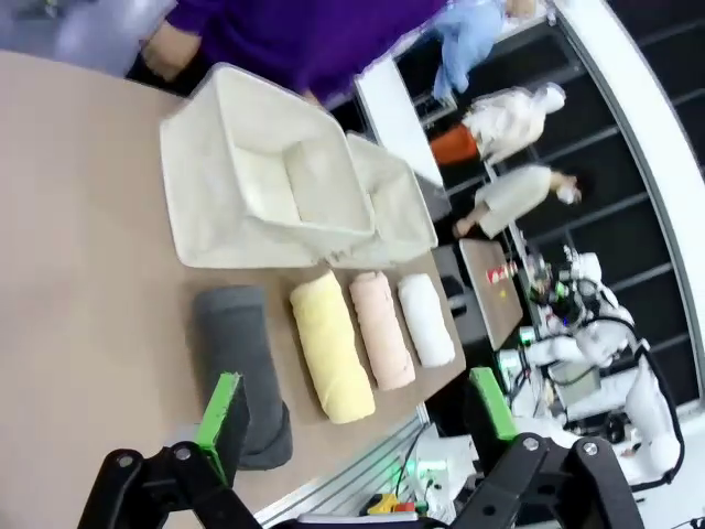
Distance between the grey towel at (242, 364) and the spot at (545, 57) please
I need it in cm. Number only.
468.9

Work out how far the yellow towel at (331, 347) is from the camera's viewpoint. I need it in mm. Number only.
561

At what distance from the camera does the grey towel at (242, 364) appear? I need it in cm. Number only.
40.1

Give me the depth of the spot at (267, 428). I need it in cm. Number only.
39.2

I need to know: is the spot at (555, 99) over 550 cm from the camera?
No

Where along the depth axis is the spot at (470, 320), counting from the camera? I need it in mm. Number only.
2195

